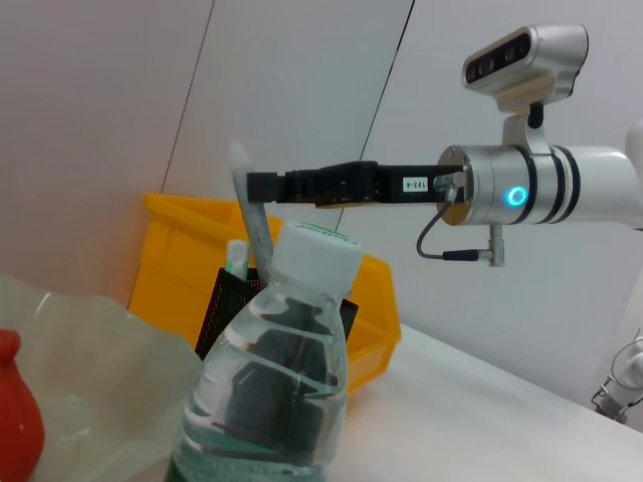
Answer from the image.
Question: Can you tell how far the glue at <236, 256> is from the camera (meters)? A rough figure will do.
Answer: About 0.41 m

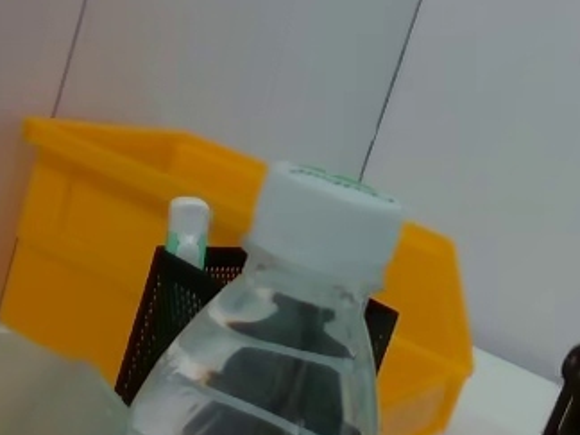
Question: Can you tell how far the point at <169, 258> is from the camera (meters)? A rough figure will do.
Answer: About 0.41 m

